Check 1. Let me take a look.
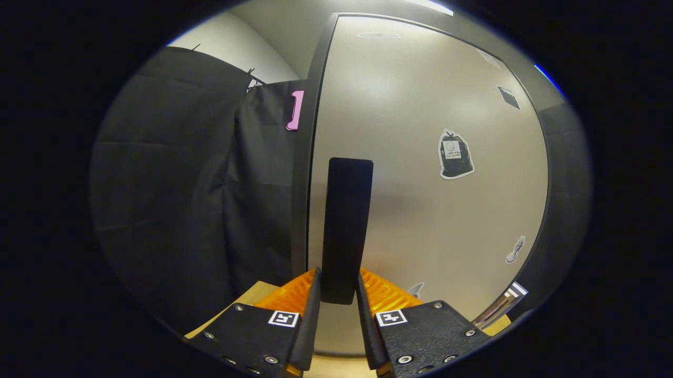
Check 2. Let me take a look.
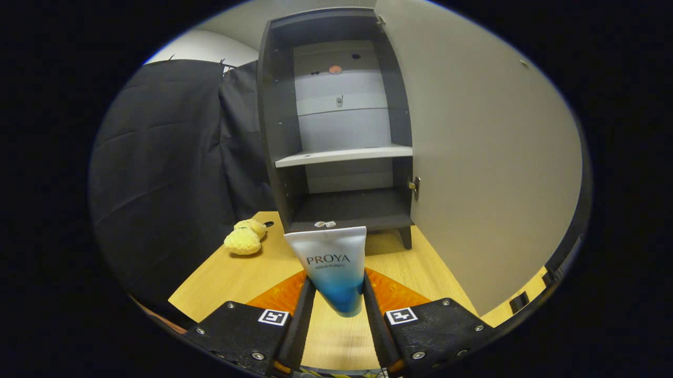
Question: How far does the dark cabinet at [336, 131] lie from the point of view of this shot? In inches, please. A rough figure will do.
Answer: 23in

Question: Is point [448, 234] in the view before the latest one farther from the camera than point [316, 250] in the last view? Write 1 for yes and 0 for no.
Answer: 1

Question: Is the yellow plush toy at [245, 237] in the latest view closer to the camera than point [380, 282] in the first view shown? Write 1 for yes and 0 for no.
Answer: 0

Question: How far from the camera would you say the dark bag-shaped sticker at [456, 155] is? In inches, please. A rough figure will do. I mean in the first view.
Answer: 5in

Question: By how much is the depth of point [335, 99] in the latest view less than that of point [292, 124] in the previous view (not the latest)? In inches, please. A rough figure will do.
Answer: 15in

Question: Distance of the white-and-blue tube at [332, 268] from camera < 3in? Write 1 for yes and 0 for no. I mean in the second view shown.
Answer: 0

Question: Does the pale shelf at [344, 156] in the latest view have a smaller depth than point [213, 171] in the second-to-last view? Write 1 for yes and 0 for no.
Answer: 1

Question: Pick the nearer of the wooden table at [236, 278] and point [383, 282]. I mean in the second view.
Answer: point [383, 282]

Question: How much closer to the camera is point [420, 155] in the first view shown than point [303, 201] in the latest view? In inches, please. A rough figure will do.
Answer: 18in

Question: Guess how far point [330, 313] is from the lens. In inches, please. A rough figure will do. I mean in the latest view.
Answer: 11in

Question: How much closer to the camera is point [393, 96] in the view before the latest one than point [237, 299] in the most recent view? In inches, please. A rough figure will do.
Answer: 7in

